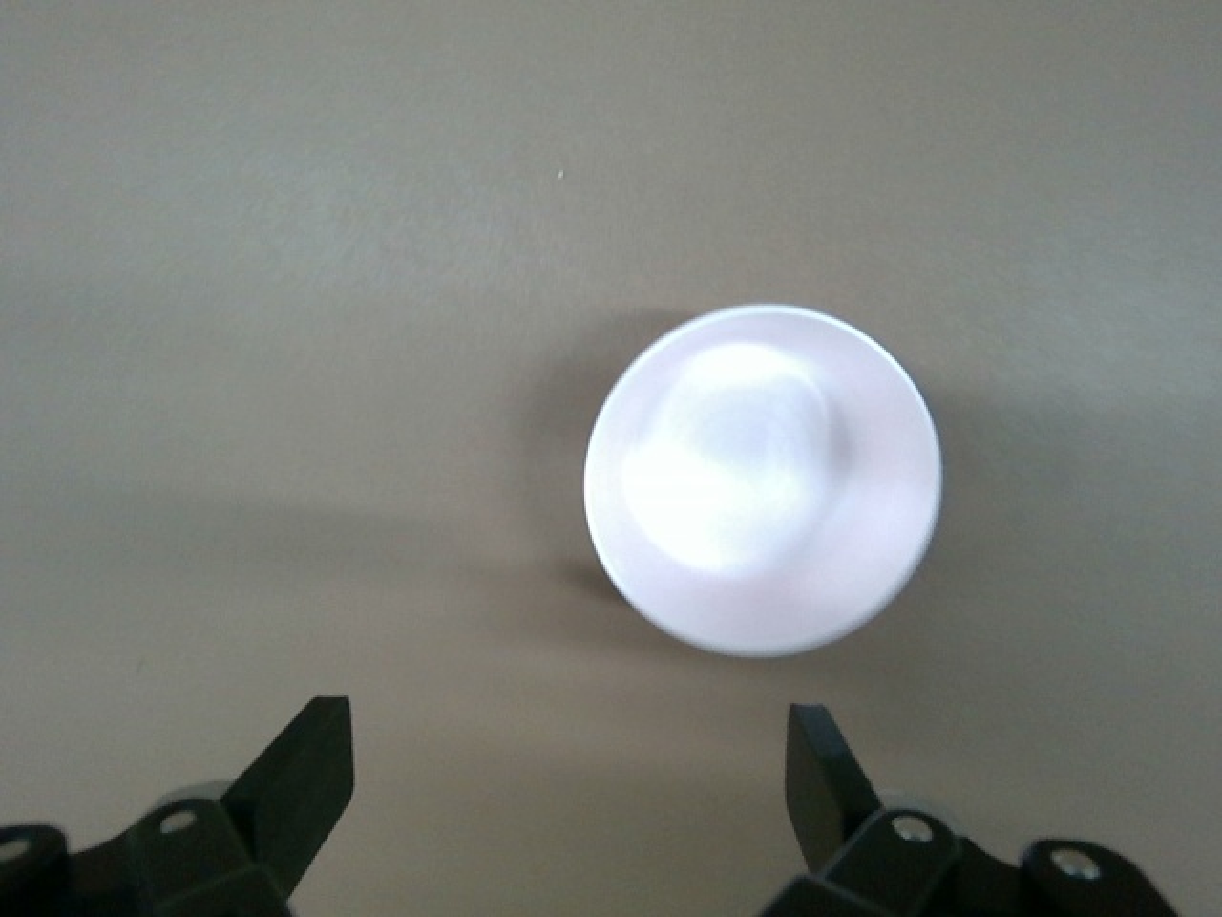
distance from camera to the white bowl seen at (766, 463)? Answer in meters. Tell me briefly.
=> The white bowl seen at (766, 463) appears at a camera distance of 0.292 meters.
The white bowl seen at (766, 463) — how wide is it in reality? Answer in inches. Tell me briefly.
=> The estimated width of the white bowl seen at (766, 463) is 4.9 inches.
